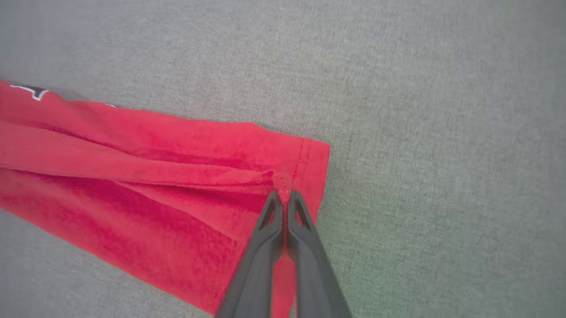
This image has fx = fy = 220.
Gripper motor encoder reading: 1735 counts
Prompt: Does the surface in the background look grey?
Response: Yes, it does.

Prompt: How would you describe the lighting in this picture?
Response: The lighting is fairly even and soft, with a slightly hazy look.

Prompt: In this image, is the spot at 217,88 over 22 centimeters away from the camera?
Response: No

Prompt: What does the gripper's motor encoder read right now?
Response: 1735 counts

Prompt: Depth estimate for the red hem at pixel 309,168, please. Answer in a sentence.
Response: From where the picture was taken, the red hem at pixel 309,168 is about 14.0 centimeters away.

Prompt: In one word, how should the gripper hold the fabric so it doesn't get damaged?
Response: Gently

